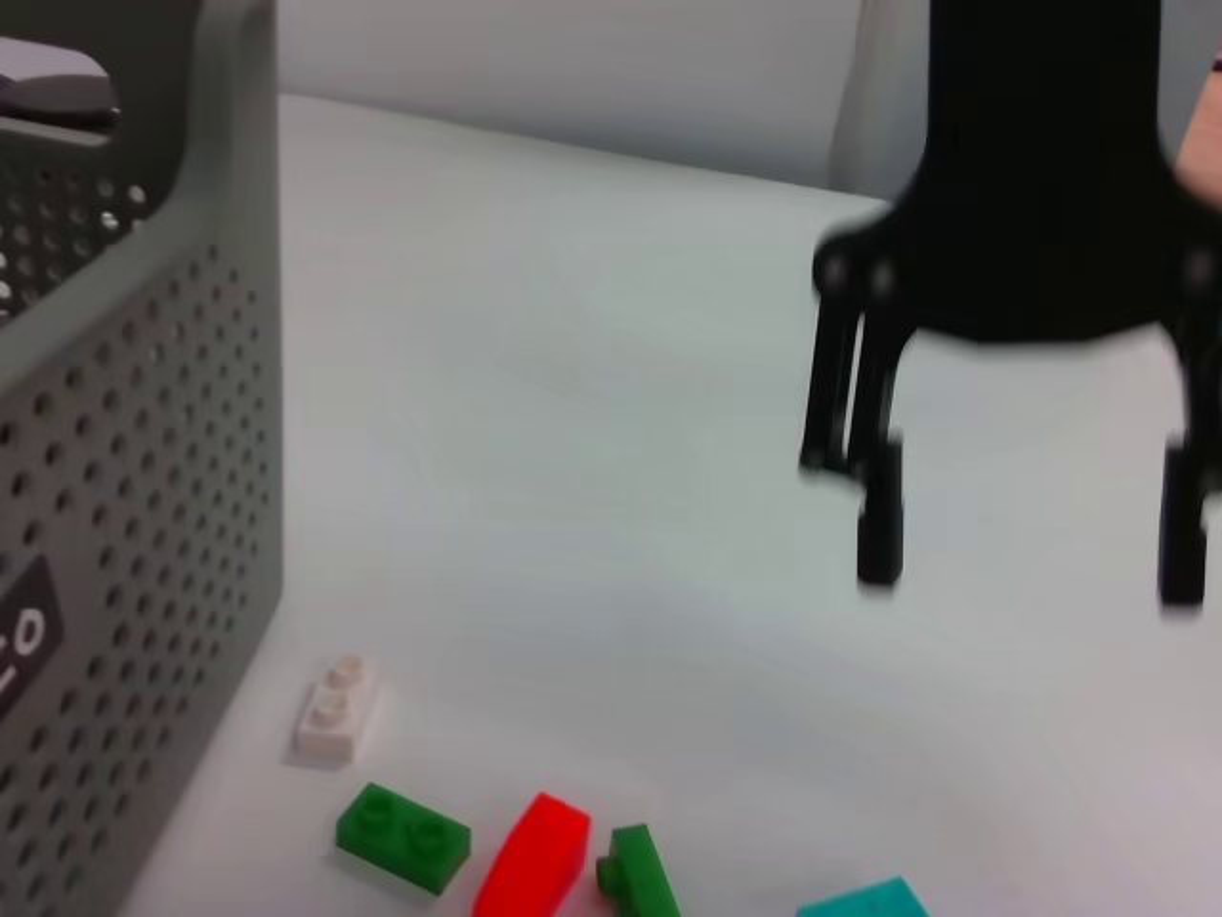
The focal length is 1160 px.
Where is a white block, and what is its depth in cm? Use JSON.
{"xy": [333, 721], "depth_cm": 32.2}
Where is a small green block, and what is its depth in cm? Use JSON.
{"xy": [384, 830], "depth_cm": 29.5}
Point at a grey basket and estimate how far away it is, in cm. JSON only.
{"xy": [142, 533], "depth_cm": 24.4}
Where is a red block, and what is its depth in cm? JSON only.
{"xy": [541, 860], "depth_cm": 28.4}
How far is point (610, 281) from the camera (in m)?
0.599
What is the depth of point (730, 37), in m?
0.747
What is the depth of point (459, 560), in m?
0.401
